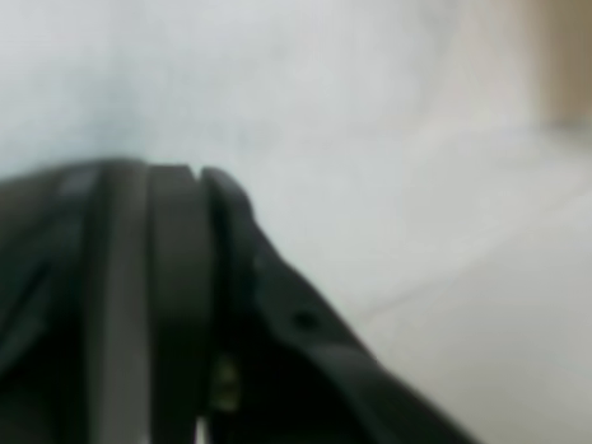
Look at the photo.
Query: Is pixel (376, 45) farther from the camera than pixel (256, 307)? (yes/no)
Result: yes
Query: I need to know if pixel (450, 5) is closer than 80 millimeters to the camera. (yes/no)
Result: no
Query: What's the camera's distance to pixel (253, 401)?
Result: ~90 millimeters
